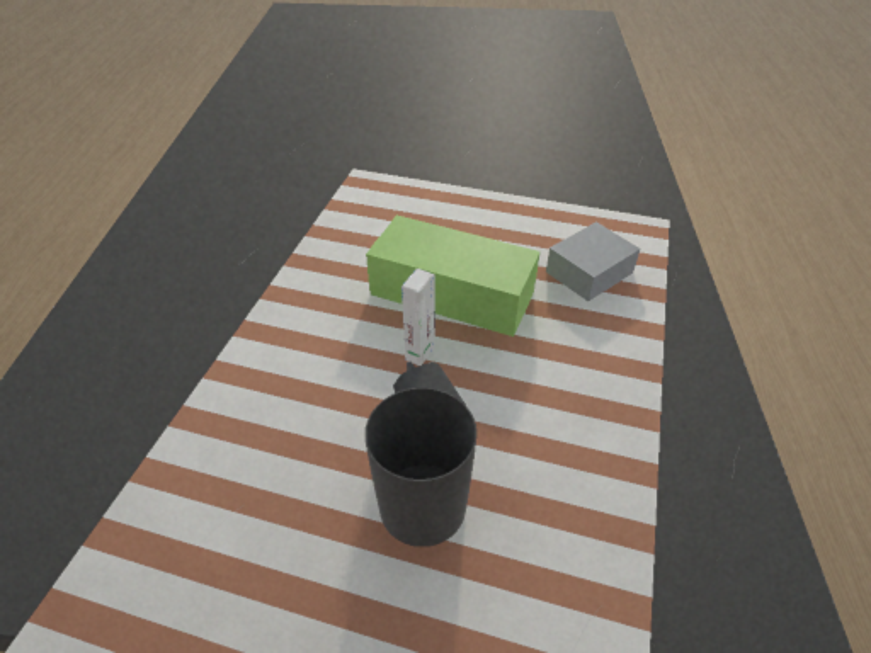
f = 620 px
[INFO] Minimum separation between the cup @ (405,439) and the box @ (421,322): 9.2 cm
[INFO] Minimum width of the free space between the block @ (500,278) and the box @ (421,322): 3.8 cm
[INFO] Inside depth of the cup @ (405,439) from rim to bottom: 8.2 cm
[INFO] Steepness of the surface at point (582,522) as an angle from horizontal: 0°
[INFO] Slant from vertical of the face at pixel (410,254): 90°
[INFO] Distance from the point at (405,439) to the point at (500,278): 17.0 cm
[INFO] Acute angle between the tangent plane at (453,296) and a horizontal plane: 90°
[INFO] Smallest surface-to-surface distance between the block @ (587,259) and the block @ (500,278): 2.9 cm
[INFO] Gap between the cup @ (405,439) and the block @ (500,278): 14.4 cm
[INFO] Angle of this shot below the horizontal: 45°
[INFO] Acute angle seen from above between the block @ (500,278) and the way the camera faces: 67°
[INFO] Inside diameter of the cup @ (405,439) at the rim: 6.3 cm
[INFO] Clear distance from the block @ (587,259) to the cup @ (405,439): 22.0 cm
